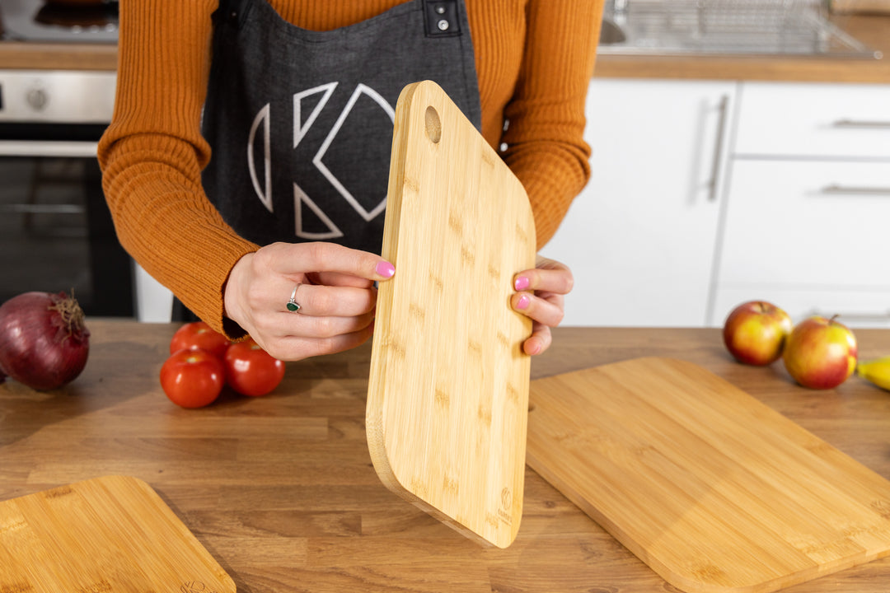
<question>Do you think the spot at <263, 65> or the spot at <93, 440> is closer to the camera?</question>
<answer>the spot at <93, 440></answer>
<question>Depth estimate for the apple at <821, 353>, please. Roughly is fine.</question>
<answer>approx. 126 centimeters</answer>
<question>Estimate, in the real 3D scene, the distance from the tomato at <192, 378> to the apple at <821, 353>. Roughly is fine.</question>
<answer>approx. 61 centimeters</answer>
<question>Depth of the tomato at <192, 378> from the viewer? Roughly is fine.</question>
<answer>approx. 118 centimeters</answer>
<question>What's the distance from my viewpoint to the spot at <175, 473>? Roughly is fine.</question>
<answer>approx. 110 centimeters</answer>
